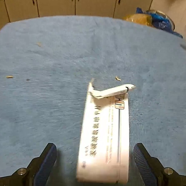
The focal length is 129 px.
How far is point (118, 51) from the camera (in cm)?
21.4
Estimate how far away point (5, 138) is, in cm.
12.5
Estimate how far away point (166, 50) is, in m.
0.243
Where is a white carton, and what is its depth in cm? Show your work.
Position in the image: (104, 135)
Edges: (81, 129), (129, 133)
Apparent size = √((129 - 81)² + (133 - 129)²) = 48 px
Actual size ≈ 5.0 cm
Distance = focal length · actual size / apparent size = 129 · 5.0 / 48 = 13.4 cm
